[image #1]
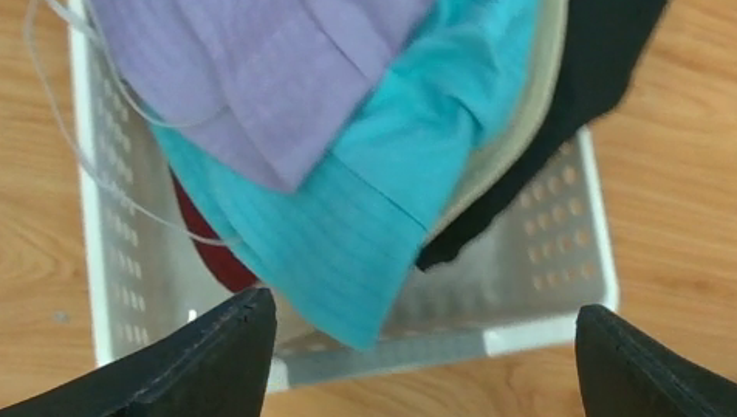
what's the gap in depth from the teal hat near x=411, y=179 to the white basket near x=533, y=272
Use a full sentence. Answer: Taking the teal hat near x=411, y=179 as the reference, the white basket near x=533, y=272 is farther away by 10.2 cm.
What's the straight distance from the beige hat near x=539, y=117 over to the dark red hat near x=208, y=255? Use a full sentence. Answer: The 3D distance between the beige hat near x=539, y=117 and the dark red hat near x=208, y=255 comes to 15.2 cm.
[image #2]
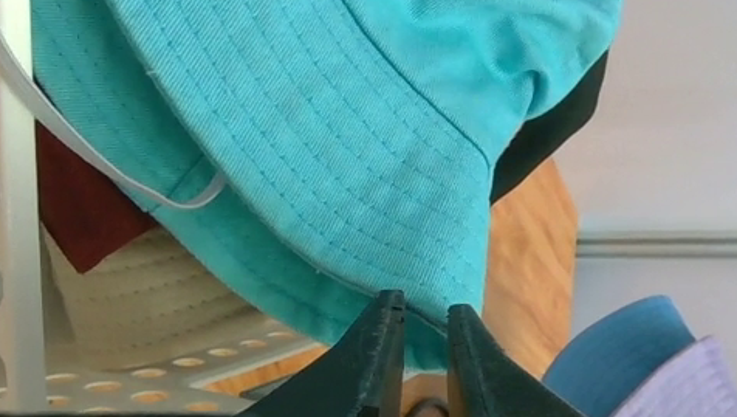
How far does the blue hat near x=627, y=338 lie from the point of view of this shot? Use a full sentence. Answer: The blue hat near x=627, y=338 sits 36.6 cm from the camera.
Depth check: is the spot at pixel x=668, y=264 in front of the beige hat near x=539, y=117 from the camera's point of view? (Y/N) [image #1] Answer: N
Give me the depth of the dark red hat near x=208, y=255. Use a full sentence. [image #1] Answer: The dark red hat near x=208, y=255 has a depth from the camera of 29.7 cm.
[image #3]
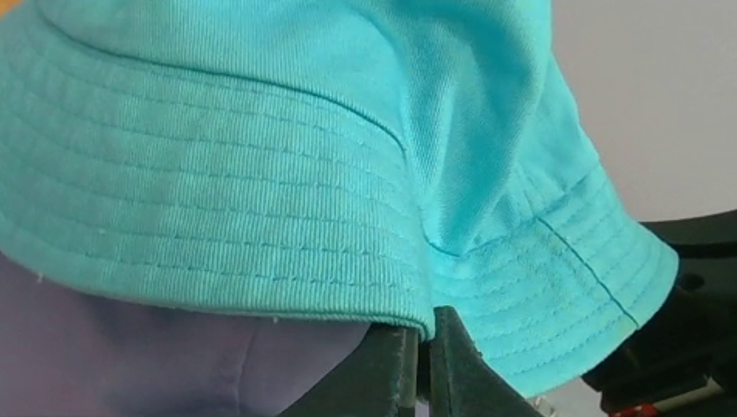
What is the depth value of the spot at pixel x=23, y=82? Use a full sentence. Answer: The camera is separated from the spot at pixel x=23, y=82 by 13.1 cm.
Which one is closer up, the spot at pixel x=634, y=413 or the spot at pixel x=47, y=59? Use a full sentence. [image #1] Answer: In the comparison between the spot at pixel x=634, y=413 and the spot at pixel x=47, y=59, the closer to the camera is the spot at pixel x=634, y=413.
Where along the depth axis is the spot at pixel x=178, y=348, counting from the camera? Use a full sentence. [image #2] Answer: The depth of the spot at pixel x=178, y=348 is 18.3 cm.
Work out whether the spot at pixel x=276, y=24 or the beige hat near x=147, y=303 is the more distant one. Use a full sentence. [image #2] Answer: Of the spot at pixel x=276, y=24 and the beige hat near x=147, y=303, the one with the larger depth is the beige hat near x=147, y=303.
